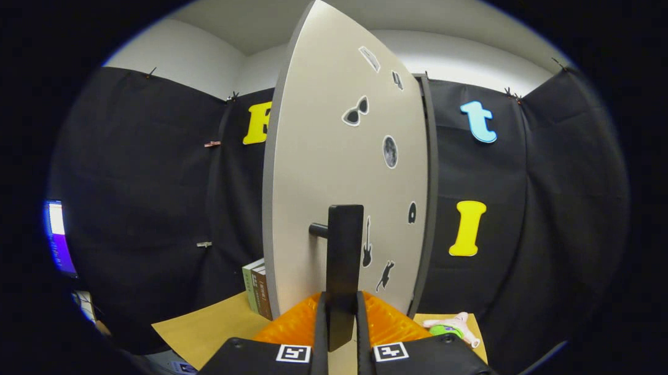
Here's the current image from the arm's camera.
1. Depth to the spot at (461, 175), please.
29.8in, roughly.
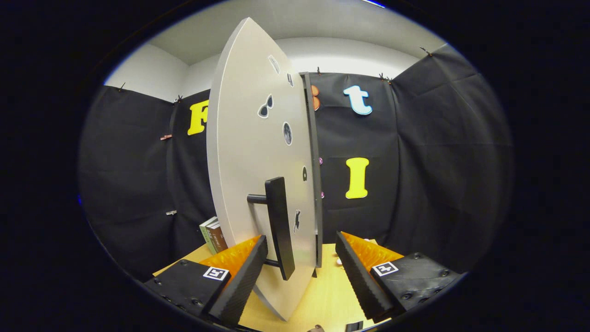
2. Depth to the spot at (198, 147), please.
39.2in, roughly.
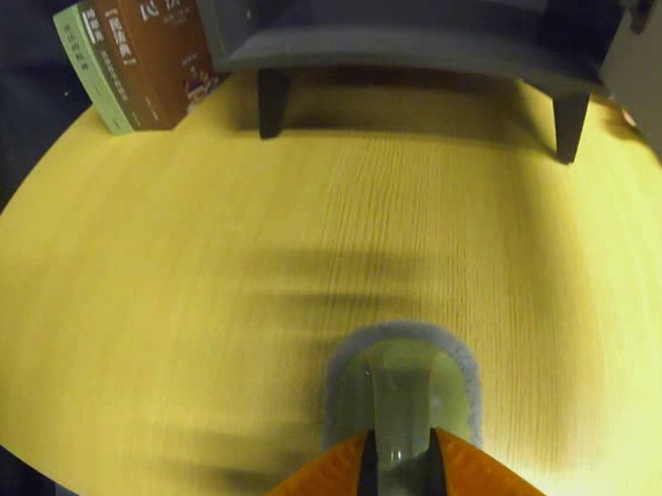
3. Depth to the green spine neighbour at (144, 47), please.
7.9in, roughly.
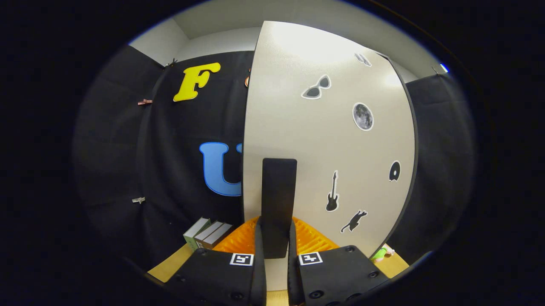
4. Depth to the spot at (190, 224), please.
23.0in, roughly.
